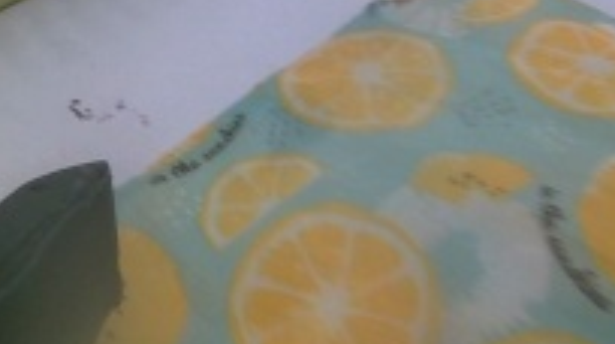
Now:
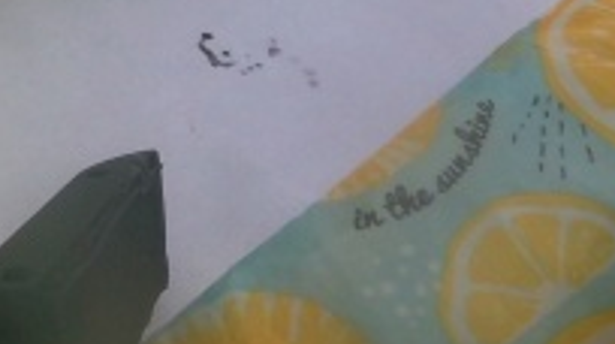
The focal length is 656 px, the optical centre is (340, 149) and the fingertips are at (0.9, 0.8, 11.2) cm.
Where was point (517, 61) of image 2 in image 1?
[263, 91]
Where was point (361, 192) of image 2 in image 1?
[158, 168]
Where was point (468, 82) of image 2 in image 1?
[233, 106]
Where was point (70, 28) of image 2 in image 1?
out of view
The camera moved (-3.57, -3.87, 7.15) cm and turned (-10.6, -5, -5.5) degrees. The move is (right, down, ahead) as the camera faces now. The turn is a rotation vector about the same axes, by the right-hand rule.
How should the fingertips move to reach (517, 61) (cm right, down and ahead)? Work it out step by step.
Same point in image 1: (263, 91)
Lens distortion: small
With the camera's turn undone = (263, 91) rotated by (10.6, 5, 5.5) degrees = (331, -39)
Shift in x = 331 - 517 = -186 px
Pixels from centre = 331 - 340 = -9 px
Depth = (focal length × move right - pixels from centre × move ahead) / shift = (656 × (-3.57) - (-9) × 7.15) / (-186) = (-2341.92 - (-64.35)) / (-186) = -2277.57 / (-186) = 12.2 cm
Right of the camera = (x - centre x) × depth / focal length = (517 - 340) × 12.2 / 656 = 3.3 cm
Down from the camera = (y - centre y) × depth / focal length = (61 - 149) × 12.2 / 656 = -1.6 cm
From the fingertips = (right, down, depth) - fingertips = (3.3, -1.6, 12.2) - (0.9, 0.8, 11.2) = (2.4, -2.4, 1.0) cm
Between the fingers? no
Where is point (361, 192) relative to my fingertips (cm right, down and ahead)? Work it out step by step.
Same point in image 1: (158, 168)
Lens distortion: small
With the camera's turn undone = (158, 168) rotated by (10.6, 5, 5.5) degrees = (221, 32)
Shift in y = 32 - 192 = -160 px
Pixels from centre = 32 - 149 = -117 px
Depth = (focal length × move down - pixels from centre × move ahead) / shift = (656 × (-3.87) - (-117) × 7.15) / (-160) = (-2538.72 - (-836.55)) / (-160) = -1702.17 / (-160) = 10.6 cm
Right of the camera = (x - centre x) × depth / focal length = (361 - 340) × 10.6 / 656 = 0.3 cm
Down from the camera = (y - centre y) × depth / focal length = (192 - 149) × 10.6 / 656 = 0.7 cm
From the fingertips = (right, down, depth) - fingertips = (0.3, 0.7, 10.6) - (0.9, 0.8, 11.2) = (-0.6, -0.1, -0.6) cm
Between the fingers? yes
